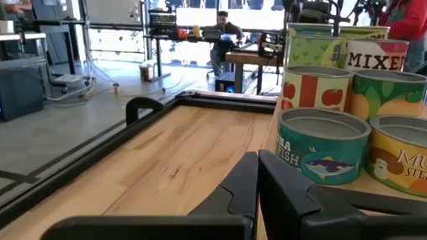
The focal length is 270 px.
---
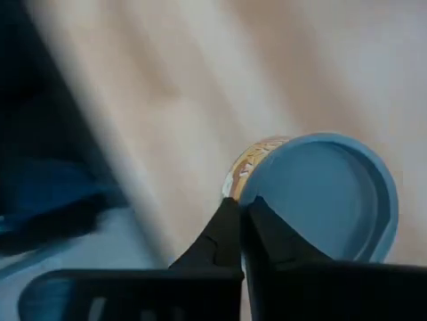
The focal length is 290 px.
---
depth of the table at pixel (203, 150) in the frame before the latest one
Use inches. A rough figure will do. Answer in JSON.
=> {"estimate_in": 21}
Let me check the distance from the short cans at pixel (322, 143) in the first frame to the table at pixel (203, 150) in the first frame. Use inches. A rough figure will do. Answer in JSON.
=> {"estimate_in": 15}
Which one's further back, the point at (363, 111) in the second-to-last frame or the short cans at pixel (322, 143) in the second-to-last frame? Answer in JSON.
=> {"estimate": "point at (363, 111) in the second-to-last frame"}
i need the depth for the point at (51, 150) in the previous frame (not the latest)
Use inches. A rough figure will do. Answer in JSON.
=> {"estimate_in": 89}
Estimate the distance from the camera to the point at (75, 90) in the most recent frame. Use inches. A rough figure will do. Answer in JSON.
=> {"estimate_in": 10}
